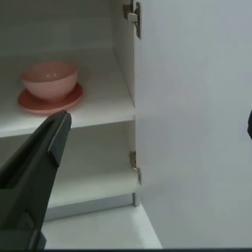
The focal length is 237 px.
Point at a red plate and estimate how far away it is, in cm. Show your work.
Location: (70, 100)
Edges: (18, 105), (82, 96)
Size in the image = √((82 - 18)² + (105 - 96)²) = 65 px
Physical size ≈ 15.4 cm
Depth = focal length × physical size / size in the image = 237 × 15.4 / 65 = 56.2 cm
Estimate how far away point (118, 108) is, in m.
0.582
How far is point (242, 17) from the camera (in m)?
0.196
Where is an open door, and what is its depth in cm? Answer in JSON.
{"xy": [224, 100], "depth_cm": 24.4}
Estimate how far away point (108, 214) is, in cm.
78.2
